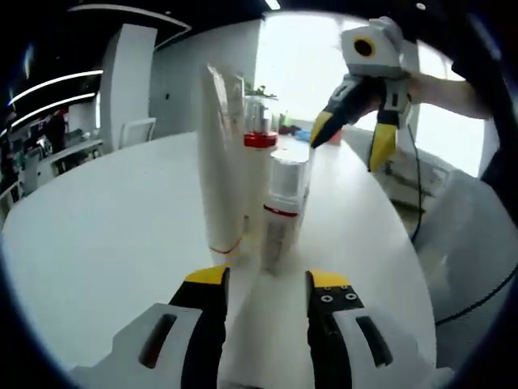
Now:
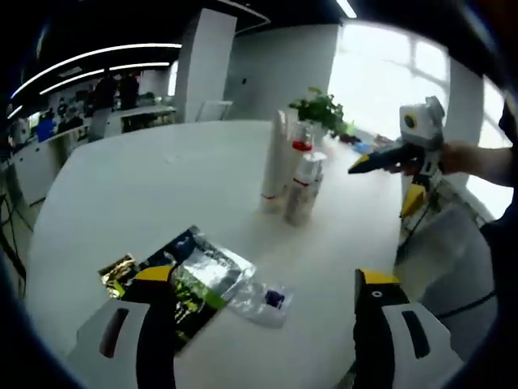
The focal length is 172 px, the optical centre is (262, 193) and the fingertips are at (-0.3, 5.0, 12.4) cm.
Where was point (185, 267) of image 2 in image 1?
out of view
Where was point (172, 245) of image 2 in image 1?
out of view
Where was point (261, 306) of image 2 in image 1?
out of view
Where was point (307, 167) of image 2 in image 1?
[286, 180]
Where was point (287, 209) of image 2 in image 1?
[265, 257]
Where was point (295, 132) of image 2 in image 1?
[243, 117]
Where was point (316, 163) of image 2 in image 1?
[300, 167]
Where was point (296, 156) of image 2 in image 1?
[257, 162]
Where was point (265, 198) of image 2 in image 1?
[220, 252]
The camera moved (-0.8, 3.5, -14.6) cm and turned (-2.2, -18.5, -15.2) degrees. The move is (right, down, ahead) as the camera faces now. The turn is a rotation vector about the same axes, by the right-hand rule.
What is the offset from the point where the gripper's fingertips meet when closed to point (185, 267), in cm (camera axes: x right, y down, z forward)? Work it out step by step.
Match in image 1: out of view, so can't triangulate
Estimated depth ≈ 19.0 cm
Right of the camera ≈ -9.9 cm
Down from the camera ≈ 9.4 cm
From the fingertips = (right, down, depth) - fingertips = (-9.9, 9.4, 19.0) - (-0.3, 5.0, 12.4) = (-9.6, 4.4, 6.6) cm
Would the fingertips close on that exact spot? no
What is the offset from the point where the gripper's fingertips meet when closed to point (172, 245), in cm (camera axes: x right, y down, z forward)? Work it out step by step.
Match in image 1: out of view, so can't triangulate
Estimated depth ≈ 21.1 cm
Right of the camera ≈ -12.7 cm
Down from the camera ≈ 7.4 cm
From the fingertips = (right, down, depth) - fingertips = (-12.7, 7.4, 21.1) - (-0.3, 5.0, 12.4) = (-12.4, 2.4, 8.7) cm
Would the fingertips close on that exact spot? no
